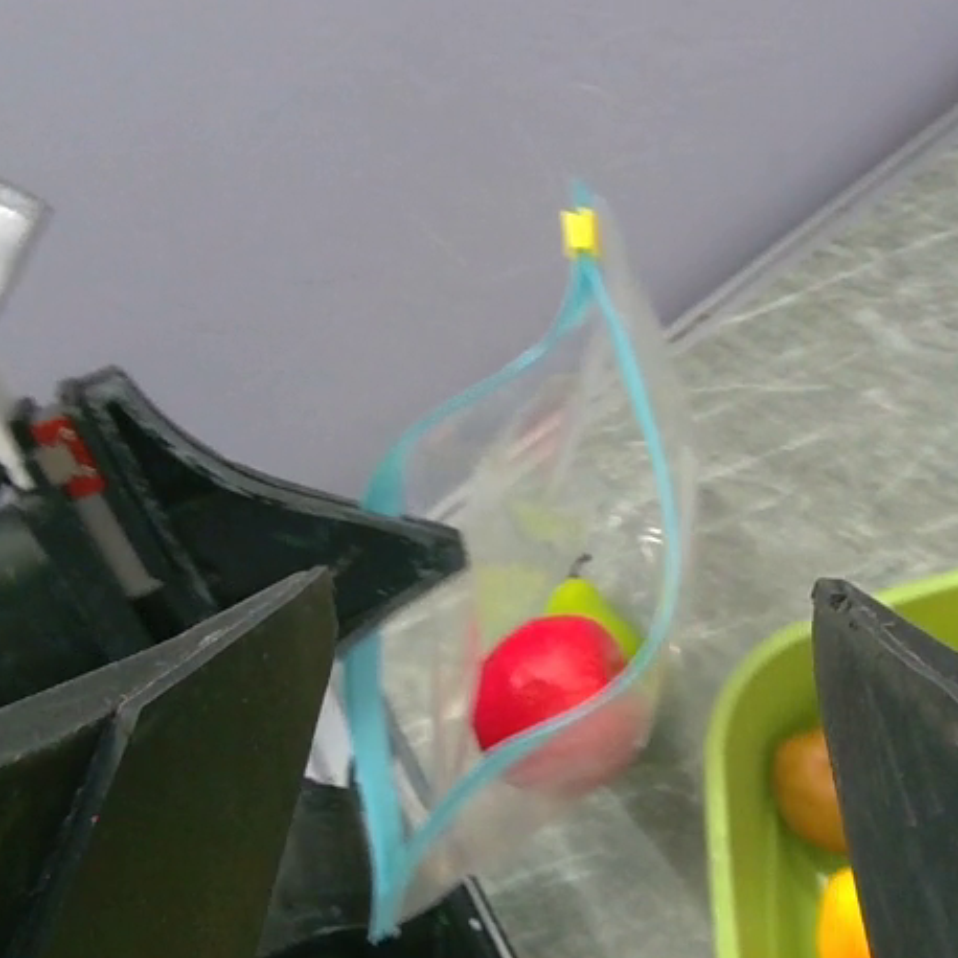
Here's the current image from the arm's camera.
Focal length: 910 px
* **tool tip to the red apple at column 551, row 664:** 23.8 centimeters
